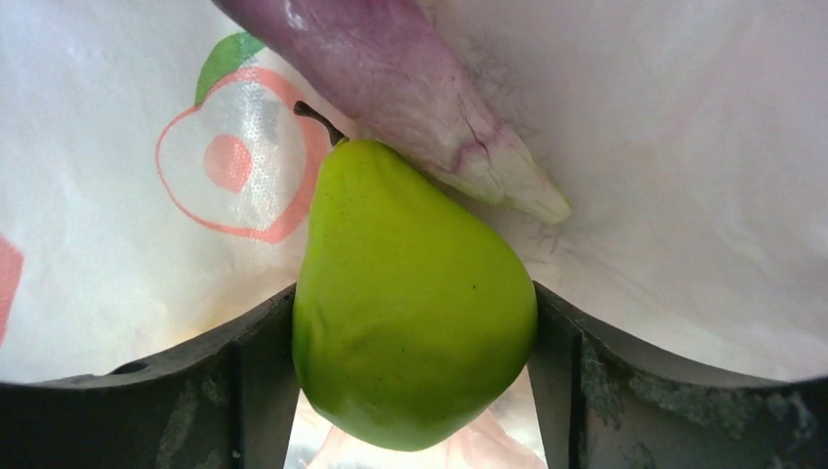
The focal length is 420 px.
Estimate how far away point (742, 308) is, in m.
0.15
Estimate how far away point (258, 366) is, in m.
0.10
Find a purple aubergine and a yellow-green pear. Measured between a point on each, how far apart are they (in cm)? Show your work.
Purple aubergine: at (391, 78), depth ≈ 10.8 cm
Yellow-green pear: at (415, 293), depth ≈ 10.4 cm
Offset across the image ≈ 5.5 cm
Depth offset = 10.8 - 10.4 = 0.4 cm
Total distance = √(offset across the image² + depth offset²) = √(5.5² + 0.4²) = 5.5 cm
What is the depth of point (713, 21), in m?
0.12
